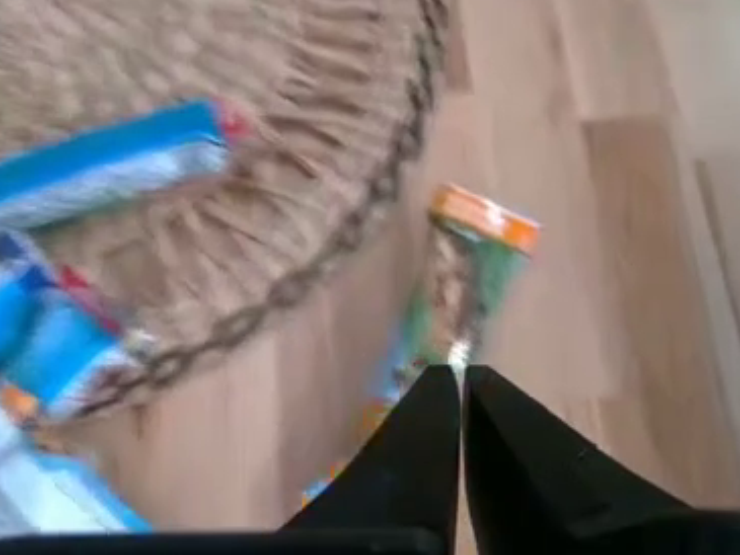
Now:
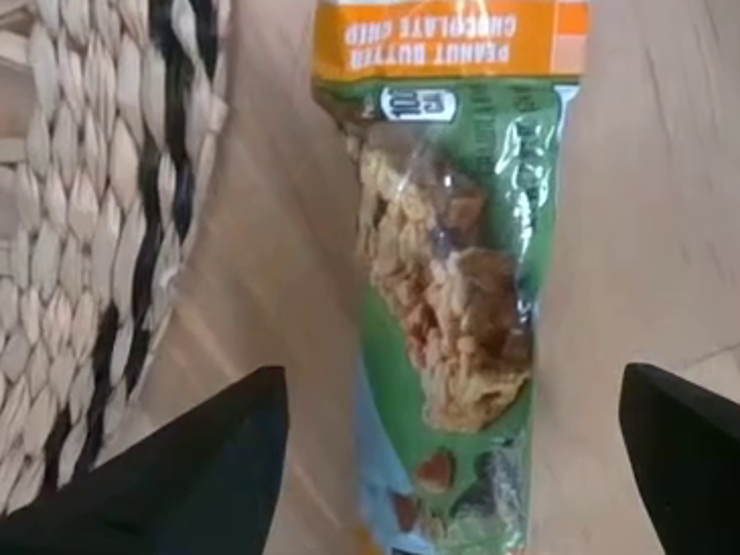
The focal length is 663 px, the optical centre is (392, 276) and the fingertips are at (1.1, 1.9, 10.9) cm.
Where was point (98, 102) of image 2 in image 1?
[338, 195]
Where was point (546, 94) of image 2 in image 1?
[513, 251]
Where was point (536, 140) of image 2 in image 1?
[505, 265]
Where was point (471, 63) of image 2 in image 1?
[489, 227]
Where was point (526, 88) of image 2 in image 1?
[507, 246]
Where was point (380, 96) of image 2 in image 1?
[452, 224]
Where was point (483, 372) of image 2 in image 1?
[454, 333]
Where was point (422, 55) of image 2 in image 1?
[472, 216]
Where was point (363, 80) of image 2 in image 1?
[448, 217]
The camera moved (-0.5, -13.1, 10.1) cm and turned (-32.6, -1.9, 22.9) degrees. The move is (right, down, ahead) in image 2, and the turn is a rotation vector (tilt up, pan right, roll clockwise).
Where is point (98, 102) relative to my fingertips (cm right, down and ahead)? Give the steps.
Match in image 1: (338, 195)
Lens distortion: small
Corrected for the turn = (338, 195) rotated by (32.6, 1.9, -22.9) degrees = (225, -222)
Shift in y = -222 - 102 = -324 px
Pixels from centre = -222 - 276 = -498 px
Depth = (focal length * move down - pixels from centre * move ahead) / shift = (663 * (-13.1) - (-498) * 10.1) / (-324) = (-8685.3 - (-5029.8)) / (-324) = -3655.5 / (-324) = 11.3 cm
Right of the camera = (x - centre x) * depth / focal length = (98 - 392) * 11.3 / 663 = -5.0 cm
Down from the camera = (y - centre y) * depth / focal length = (102 - 276) * 11.3 / 663 = -3.0 cm
From the fingertips = (right, down, depth) - fingertips = (-5.0, -3.0, 11.3) - (1.1, 1.9, 10.9) = (-6.1, -4.9, 0.4) cm
Between the fingers? no
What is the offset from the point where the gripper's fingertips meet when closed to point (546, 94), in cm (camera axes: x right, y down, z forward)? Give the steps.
Match in image 1: (513, 251)
Lens distortion: small
Corrected for the turn = (513, 251) rotated by (32.6, 1.9, -22.9) degrees = (455, -243)
Shift in y = -243 - 94 = -337 px
Pixels from centre = -243 - 276 = -519 px
Depth = (focal length * move down - pixels from centre * move ahead) / shift = (663 * (-13.1) - (-519) * 10.1) / (-337) = (-8685.3 - (-5241.9)) / (-337) = -3443.4 / (-337) = 10.2 cm
Right of the camera = (x - centre x) * depth / focal length = (546 - 392) * 10.2 / 663 = 2.4 cm
Down from the camera = (y - centre y) * depth / focal length = (94 - 276) * 10.2 / 663 = -2.8 cm
From the fingertips = (right, down, depth) - fingertips = (2.4, -2.8, 10.2) - (1.1, 1.9, 10.9) = (1.3, -4.7, -0.7) cm
Between the fingers? no
